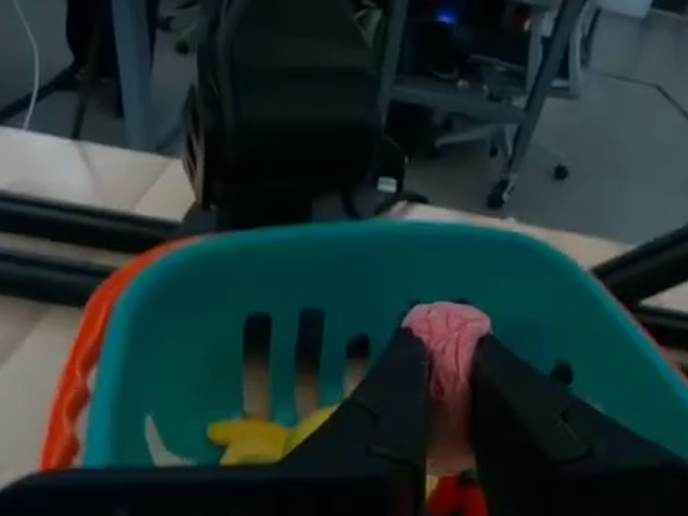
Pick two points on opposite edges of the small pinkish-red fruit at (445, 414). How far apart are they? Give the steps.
Actual span ≈ 3.4 cm
Endpoints: (445, 303), (445, 475)
Span in pixels = 475 - 303 = 172 px
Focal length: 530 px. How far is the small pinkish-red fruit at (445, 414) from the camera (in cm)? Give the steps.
Distance from the camera = focal length · actual span / span in pixels = 530 · 3.4 / 172 = 10.5 cm
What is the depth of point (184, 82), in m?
2.685
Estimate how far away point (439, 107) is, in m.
2.183
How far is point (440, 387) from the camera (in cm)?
9.6
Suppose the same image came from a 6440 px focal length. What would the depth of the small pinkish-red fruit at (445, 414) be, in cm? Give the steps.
Distance from the camera = focal length · actual span / span in pixels = 6440 · 3.4 / 172 = 127.3 cm
